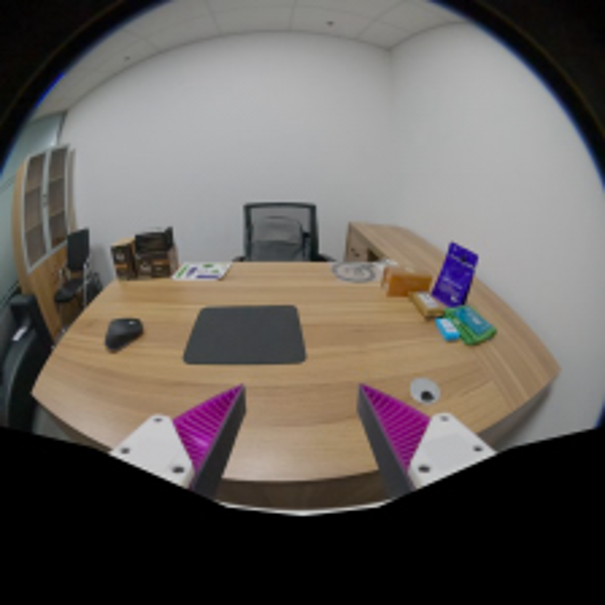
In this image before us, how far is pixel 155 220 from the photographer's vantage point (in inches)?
67.07

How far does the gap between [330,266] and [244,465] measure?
2.423 ft

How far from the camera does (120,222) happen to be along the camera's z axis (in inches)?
64.54

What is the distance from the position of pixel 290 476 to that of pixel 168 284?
0.675 m

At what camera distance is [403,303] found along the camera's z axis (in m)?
0.673

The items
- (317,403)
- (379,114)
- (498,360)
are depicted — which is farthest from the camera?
(379,114)

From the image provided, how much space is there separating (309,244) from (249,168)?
90.9cm

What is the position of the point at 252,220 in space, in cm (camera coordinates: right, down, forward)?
(-28.6, -46.1, 126.7)

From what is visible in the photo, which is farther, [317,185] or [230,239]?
[230,239]

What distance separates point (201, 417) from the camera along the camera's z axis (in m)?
0.108

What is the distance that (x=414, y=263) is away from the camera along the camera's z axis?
3.224 ft

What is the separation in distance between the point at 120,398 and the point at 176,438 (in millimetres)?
391

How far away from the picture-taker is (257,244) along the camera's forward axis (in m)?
1.187

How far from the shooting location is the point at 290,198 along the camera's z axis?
5.818 ft

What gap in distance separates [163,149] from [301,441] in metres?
2.179

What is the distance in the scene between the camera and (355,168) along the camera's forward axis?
167.9 cm

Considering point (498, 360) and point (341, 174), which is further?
point (341, 174)

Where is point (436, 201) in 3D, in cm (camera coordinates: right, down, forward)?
(85.4, -64.2, 123.9)

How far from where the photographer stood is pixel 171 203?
5.453ft

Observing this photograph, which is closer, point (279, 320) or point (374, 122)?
point (279, 320)

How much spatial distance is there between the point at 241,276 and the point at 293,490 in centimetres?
64.1

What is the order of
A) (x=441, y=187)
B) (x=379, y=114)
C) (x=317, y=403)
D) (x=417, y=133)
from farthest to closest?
(x=379, y=114), (x=417, y=133), (x=441, y=187), (x=317, y=403)

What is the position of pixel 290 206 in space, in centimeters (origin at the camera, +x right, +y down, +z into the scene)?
(-7.4, -55.9, 131.7)
